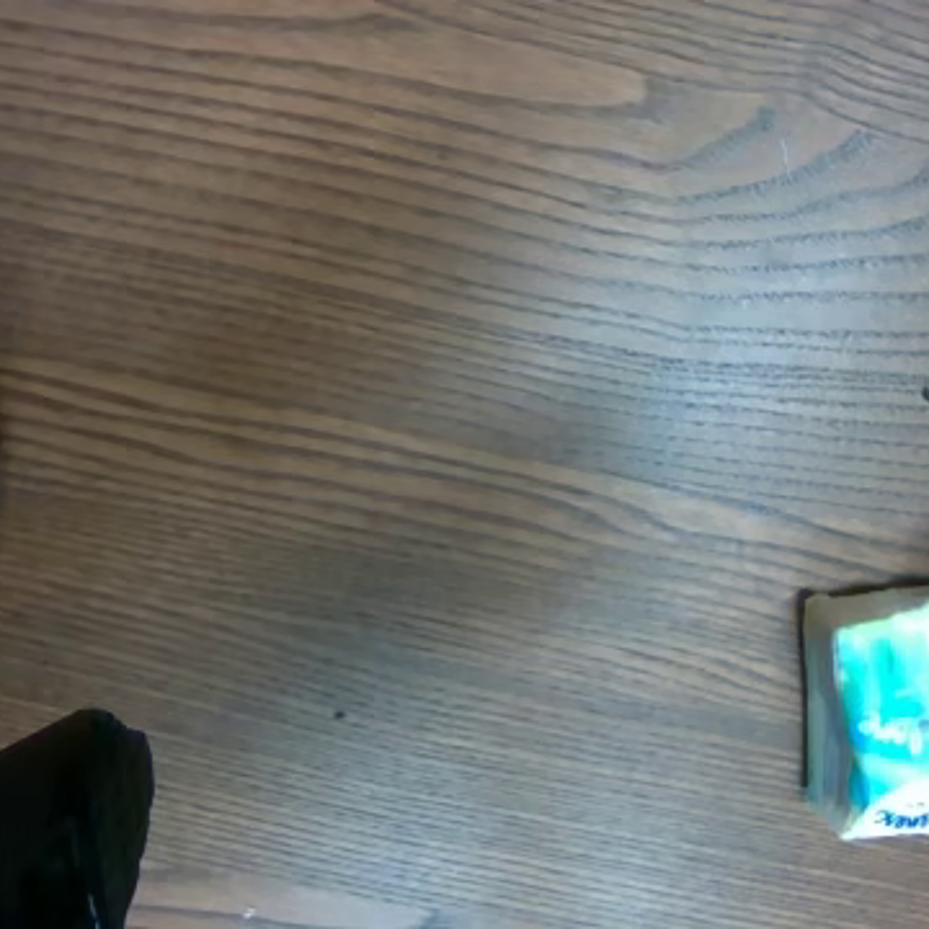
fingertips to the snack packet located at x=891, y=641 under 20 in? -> yes
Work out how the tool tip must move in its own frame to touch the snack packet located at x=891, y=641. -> 4.1 in to the right, 3.3 in down and 5.1 in forward
